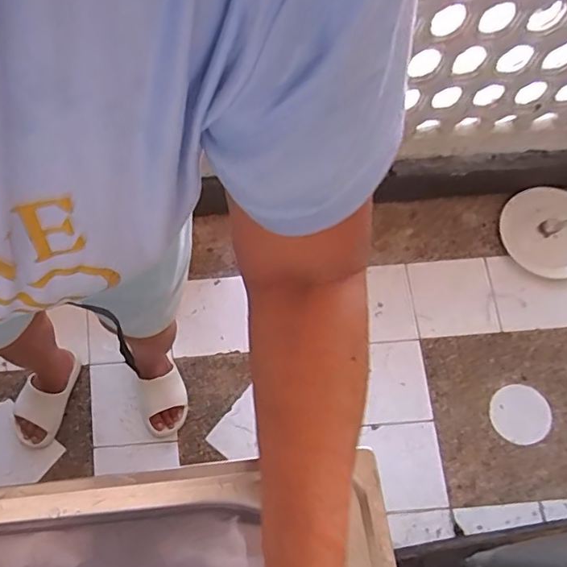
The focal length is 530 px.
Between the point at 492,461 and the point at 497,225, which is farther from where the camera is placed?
the point at 497,225

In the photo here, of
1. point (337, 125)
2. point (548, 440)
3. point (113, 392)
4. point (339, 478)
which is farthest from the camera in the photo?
point (548, 440)

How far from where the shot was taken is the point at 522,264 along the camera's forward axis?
4.967ft

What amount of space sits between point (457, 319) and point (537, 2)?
0.618 metres

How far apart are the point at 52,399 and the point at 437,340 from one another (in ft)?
3.030

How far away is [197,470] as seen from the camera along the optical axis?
0.358 m

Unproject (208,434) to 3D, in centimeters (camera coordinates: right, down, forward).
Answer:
(-17.7, 35.2, 116.2)

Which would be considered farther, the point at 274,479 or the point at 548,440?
the point at 548,440

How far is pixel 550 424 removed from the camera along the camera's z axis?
132.0cm

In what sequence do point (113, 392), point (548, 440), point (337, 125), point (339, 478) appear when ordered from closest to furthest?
point (337, 125) → point (339, 478) → point (113, 392) → point (548, 440)

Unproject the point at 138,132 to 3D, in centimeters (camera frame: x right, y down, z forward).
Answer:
(-5.6, -5.4, 20.3)

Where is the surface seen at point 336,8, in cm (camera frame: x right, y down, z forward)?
(1.2, -7.8, 18.1)

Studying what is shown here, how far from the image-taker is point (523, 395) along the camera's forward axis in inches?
52.37

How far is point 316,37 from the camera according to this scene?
0.610 feet

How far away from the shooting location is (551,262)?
1496mm

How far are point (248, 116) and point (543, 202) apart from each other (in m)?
1.452

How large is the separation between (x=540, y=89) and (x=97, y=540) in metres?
1.287

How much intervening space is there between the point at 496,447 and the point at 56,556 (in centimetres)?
113.6

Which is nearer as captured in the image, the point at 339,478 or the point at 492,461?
the point at 339,478

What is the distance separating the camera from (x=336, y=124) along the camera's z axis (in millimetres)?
234

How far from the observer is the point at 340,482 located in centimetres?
28.1

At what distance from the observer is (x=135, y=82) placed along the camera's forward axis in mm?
185
